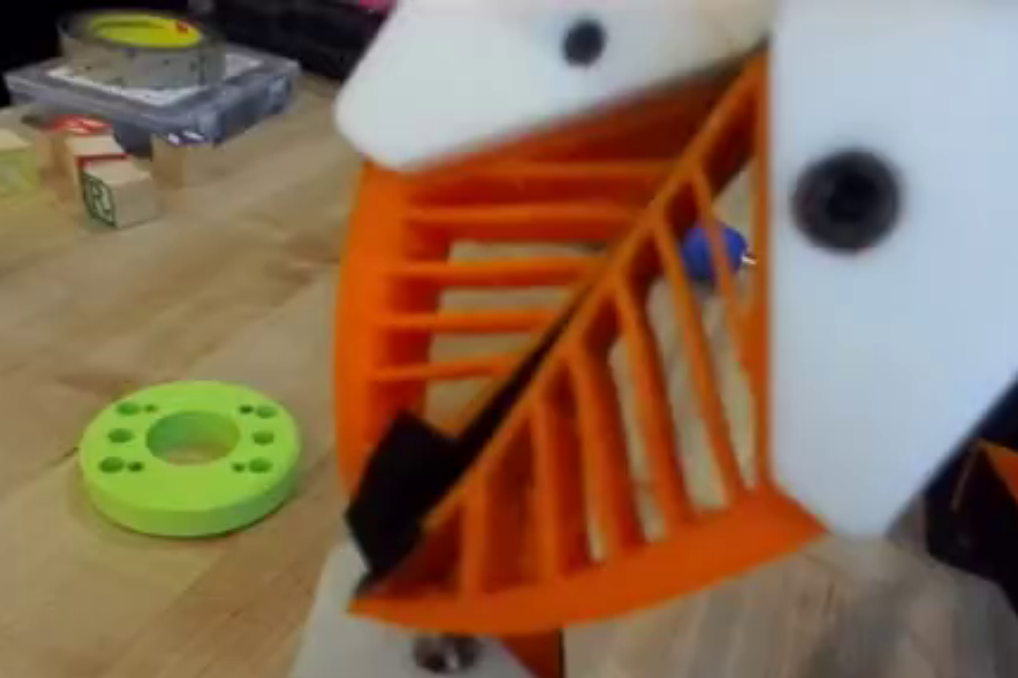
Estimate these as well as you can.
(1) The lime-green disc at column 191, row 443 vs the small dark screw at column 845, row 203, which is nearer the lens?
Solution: The small dark screw
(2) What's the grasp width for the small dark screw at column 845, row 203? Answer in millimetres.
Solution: 11 millimetres
